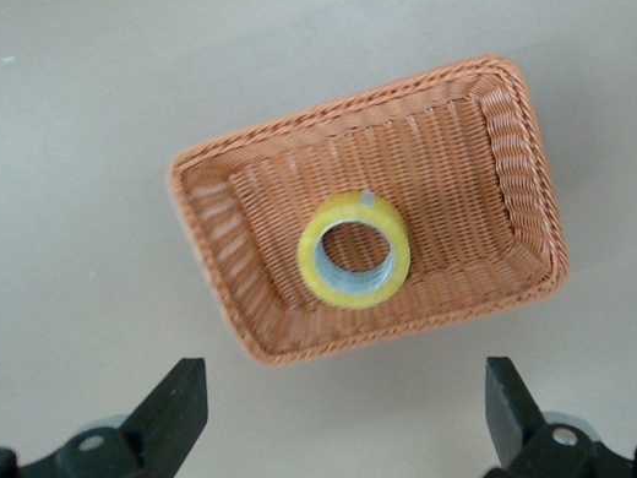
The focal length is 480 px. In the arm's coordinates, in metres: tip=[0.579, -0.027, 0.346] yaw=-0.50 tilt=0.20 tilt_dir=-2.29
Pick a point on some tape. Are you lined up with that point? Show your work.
Tape: at (344, 288)
Going straight down, the gripper lands at: (382, 154)
Offset right in the image ≈ -0.039 m
Offset up in the image ≈ -0.132 m
Image right, in the arm's axes = (cos(yaw), sin(yaw)) = (cos(-0.50), sin(-0.50)) = (0.878, -0.479)
Image up, in the arm's axes = (-sin(yaw), cos(yaw)) = (0.479, 0.878)
Move = offset right * image right + offset up * image up = -0.039 * (0.878, -0.479) + (-0.132) * (0.479, 0.878) = (-0.097, -0.097) m
New position = tip + move = (0.579, -0.027) + (-0.097, -0.097) = (0.482, -0.124) m
Distance to move = sqrt((-0.097)^2 + (-0.097)^2) = 0.137 m
Lined up (within 0.02 m)? 0.137 >= 0.02, so no
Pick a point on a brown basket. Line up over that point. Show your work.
Brown basket: at (442, 141)
Going straight down, the gripper lands at: (382, 154)
Offset right in the image ≈ 0.064 m
Offset up in the image ≈ 0.013 m
Image right, in the arm's axes = (cos(yaw), sin(yaw)) = (cos(-0.50), sin(-0.50)) = (0.878, -0.479)
Image up, in the arm's axes = (-sin(yaw), cos(yaw)) = (0.479, 0.878)
Move = offset right * image right + offset up * image up = 0.064 * (0.878, -0.479) + 0.013 * (0.479, 0.878) = (0.062, -0.019) m
New position = tip + move = (0.579, -0.027) + (0.062, -0.019) = (0.641, -0.046) m
Distance to move = sqrt(0.062^2 + (-0.019)^2) = 0.065 m
Lined up to begin with (within 0.02 m)? 0.065 >= 0.02, so no
